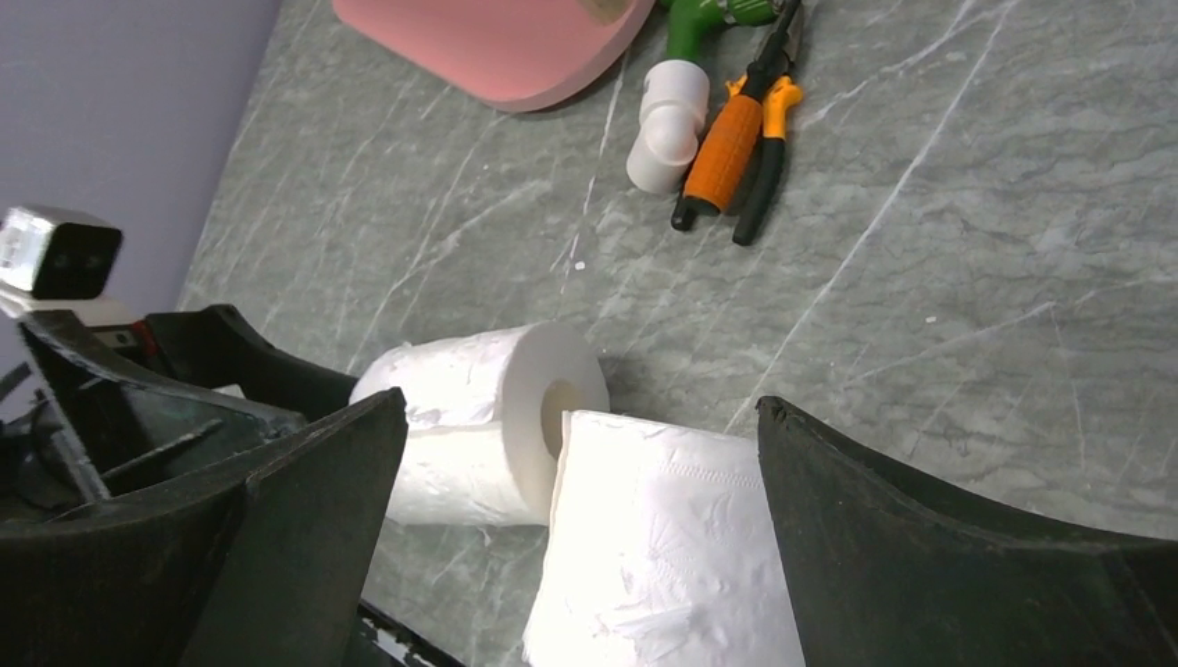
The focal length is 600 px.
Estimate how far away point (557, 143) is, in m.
0.42
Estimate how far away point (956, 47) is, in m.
0.30
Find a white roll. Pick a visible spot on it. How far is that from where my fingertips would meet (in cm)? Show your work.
Where the fingertips would meet: pixel (576, 406), depth ≈ 14.9 cm
White roll: pixel (492, 382), depth ≈ 27.1 cm
Forward = object depth − fingertip depth = 27.1 − 14.9 = 12.2 cm
Right of the fingertips ≈ -4.3 cm
Down from the fingertips ≈ 0.5 cm
Straight-line distance = √(forward² + right² + down²) = √(12.2² + (-4.3)² + 0.5²) = 12.9 cm
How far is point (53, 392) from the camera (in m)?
0.25
